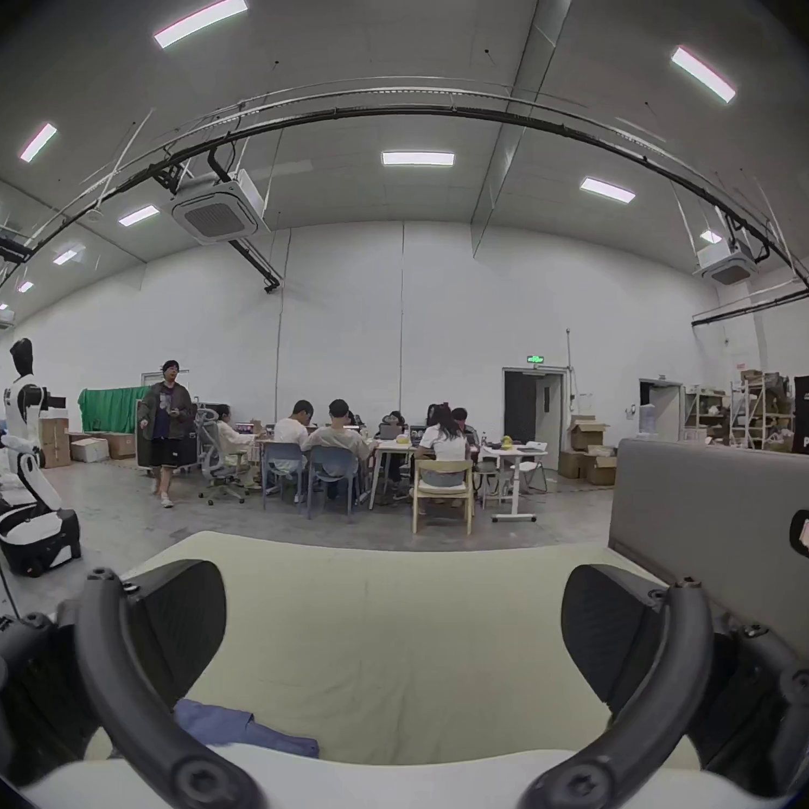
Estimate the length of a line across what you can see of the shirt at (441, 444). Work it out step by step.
Actual size ≈ 43.5 cm
Edges: (422, 437), (465, 453)
Apparent size = √((465 - 422)² + (453 - 437)²) = 46 px
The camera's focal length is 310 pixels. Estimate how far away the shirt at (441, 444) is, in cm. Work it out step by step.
Depth = focal length · actual size / apparent size = 310 · 43.5 / 46 = 293.2 cm
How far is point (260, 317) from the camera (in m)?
6.137
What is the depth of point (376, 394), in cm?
607.9
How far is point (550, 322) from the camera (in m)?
6.017
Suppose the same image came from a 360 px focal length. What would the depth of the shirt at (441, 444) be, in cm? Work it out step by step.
Depth = focal length · actual size / apparent size = 360 · 43.5 / 46 = 340.4 cm
